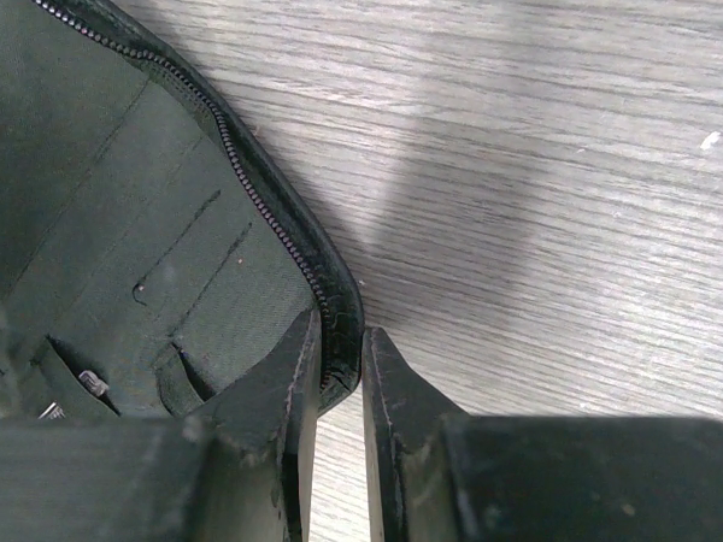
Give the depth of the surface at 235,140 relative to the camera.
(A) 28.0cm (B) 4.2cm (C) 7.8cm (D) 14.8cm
(D)
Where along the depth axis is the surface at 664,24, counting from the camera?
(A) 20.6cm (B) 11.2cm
(B)
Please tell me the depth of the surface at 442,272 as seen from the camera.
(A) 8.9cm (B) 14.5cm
(B)
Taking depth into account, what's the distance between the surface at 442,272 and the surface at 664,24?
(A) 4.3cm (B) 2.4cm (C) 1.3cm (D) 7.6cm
(D)
